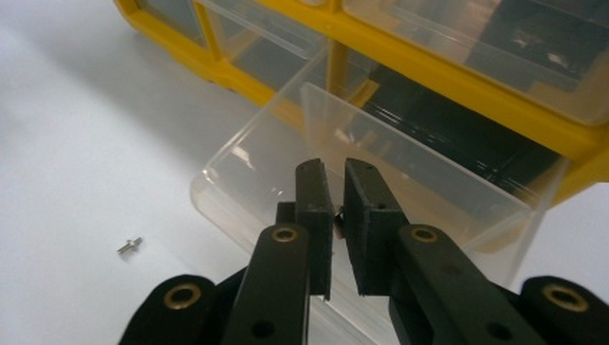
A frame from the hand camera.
What is the distance between the camera and the spot at (221, 98) in inches?
=> 11.2 in.
Are the camera and the spot at (542, 128) separated by more than 7 in?
=> No.
The spot at (121, 86) and the spot at (381, 242): distance in inches?
=> 12.1 in.
In this image, is the spot at (206, 321) over 0.86 in away from the camera?
=> Yes.
i need the depth for the spot at (121, 86)
Report lengths in inches.
=> 11.6 in.
